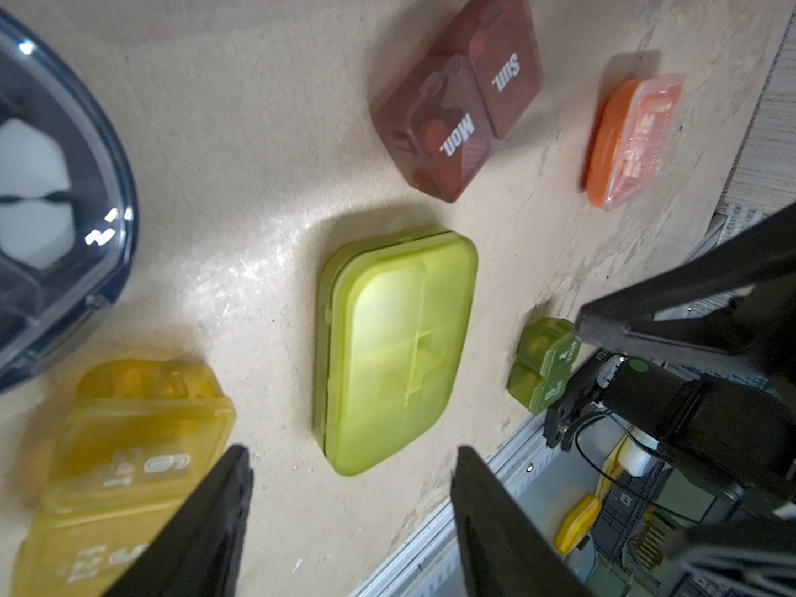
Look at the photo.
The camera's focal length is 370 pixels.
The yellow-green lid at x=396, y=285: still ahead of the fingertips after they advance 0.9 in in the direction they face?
yes
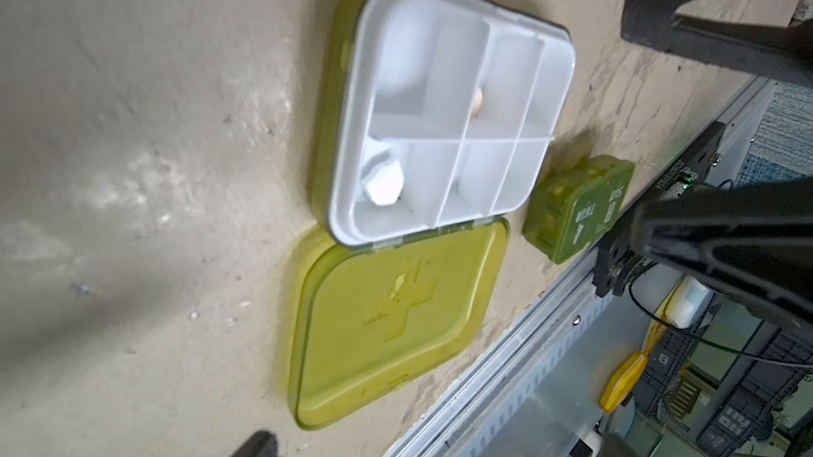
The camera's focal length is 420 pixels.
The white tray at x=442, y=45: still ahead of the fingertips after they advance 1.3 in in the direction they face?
yes
